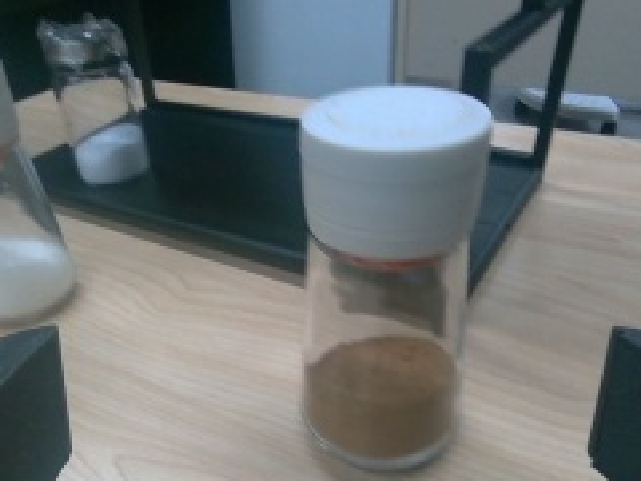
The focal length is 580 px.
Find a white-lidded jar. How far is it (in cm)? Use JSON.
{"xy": [393, 137], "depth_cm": 14.0}
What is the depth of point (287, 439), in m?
0.225
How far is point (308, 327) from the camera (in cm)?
19.4
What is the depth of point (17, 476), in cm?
7.7
